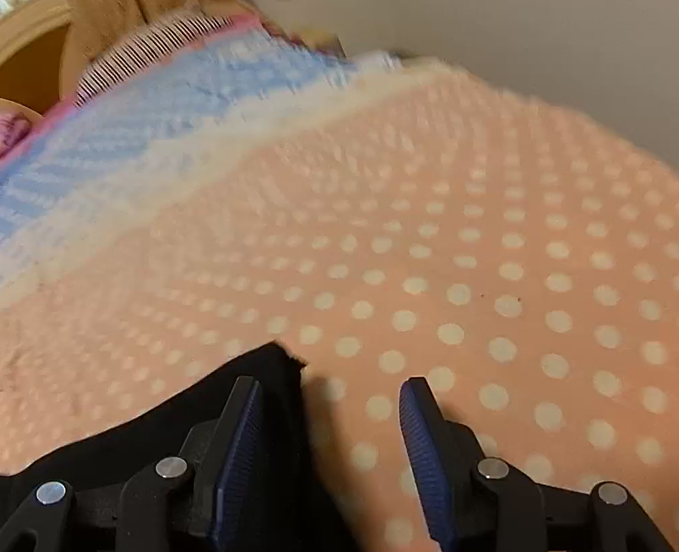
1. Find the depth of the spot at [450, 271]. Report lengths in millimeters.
193 mm.
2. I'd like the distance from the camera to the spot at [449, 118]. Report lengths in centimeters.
32.4 cm.
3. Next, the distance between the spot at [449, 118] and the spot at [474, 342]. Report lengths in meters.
0.230 m.
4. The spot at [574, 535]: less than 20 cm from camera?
Yes.
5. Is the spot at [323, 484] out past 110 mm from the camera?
Yes.
